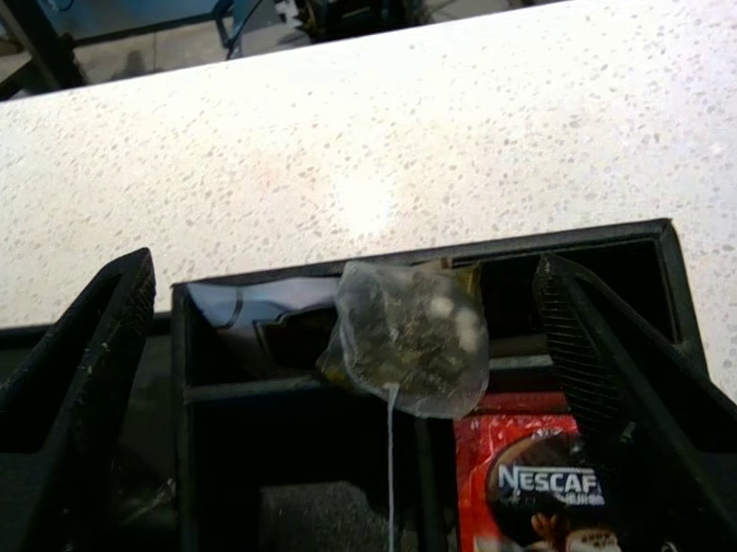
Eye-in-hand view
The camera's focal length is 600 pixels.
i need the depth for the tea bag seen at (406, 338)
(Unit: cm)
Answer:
17.6 centimetres
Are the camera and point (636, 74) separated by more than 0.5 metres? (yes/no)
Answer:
no
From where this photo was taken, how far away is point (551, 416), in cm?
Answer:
20.9 centimetres
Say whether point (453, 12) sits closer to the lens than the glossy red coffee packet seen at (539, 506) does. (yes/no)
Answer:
no
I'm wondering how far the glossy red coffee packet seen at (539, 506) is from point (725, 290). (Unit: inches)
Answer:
6.1 inches
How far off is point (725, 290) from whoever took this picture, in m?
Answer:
0.298 metres
